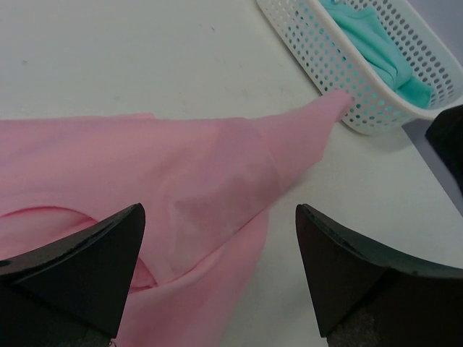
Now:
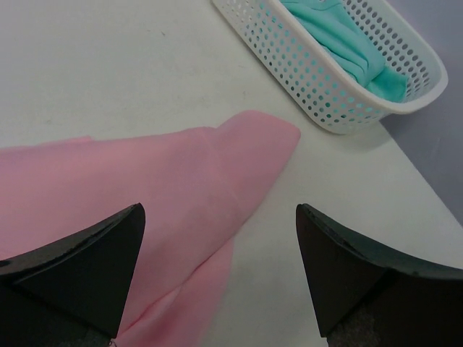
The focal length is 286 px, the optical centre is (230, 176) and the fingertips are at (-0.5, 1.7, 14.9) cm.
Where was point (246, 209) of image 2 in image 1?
[282, 188]
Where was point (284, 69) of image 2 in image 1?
[320, 70]
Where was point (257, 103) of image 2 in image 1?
[293, 99]
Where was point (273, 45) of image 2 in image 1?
[313, 47]
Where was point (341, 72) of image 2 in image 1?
[375, 76]
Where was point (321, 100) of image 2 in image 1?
[352, 102]
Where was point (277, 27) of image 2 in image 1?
[318, 31]
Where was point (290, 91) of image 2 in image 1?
[323, 91]
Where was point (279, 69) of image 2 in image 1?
[315, 69]
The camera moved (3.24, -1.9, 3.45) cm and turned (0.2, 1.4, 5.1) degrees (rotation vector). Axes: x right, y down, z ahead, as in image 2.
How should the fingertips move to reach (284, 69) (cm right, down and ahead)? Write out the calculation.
In image 1: (320, 70)
Lens distortion: small
Corrected for the turn = (320, 70) rotated by (-0.2, -1.4, -5.1) degrees = (303, 65)
Disparity in x = 303 - 284 = 19 px
Pixels from centre = 303 - 230 = 73 px
Depth = (focal length * move right - pixels from centre * move ahead) / disparity = (286 * 3.24 - 73 * 3.45) / 19 = (926.64 - 251.85) / 19 = 674.79 / 19 = 35.5 cm
Right of the camera ~ 6.8 cm
Down from the camera ~ -13.4 cm
From the fingertips = (right, down, depth) - fingertips = (6.8, -13.4, 35.5) - (-0.5, 1.7, 14.9) = (7.3, -15.1, 20.6) cm
Would closing now pinch that exact spot? no
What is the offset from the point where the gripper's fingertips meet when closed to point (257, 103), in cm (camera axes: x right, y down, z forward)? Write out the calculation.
In image 1: (293, 99)
Lens distortion: small
Corrected for the turn = (293, 99) rotated by (-0.2, -1.4, -5.1) degrees = (279, 95)
Disparity in x = 279 - 257 = 22 px
Pixels from centre = 279 - 230 = 49 px
Depth = (focal length * move right - pixels from centre * move ahead) / disparity = (286 * 3.24 - 49 * 3.45) / 22 = (926.64 - 169.05) / 22 = 757.59 / 22 = 34.4 cm
Right of the camera ~ 3.4 cm
Down from the camera ~ -8.9 cm
From the fingertips = (right, down, depth) - fingertips = (3.4, -8.9, 34.4) - (-0.5, 1.7, 14.9) = (3.9, -10.6, 19.5) cm
Would closing now pinch that exact spot? no
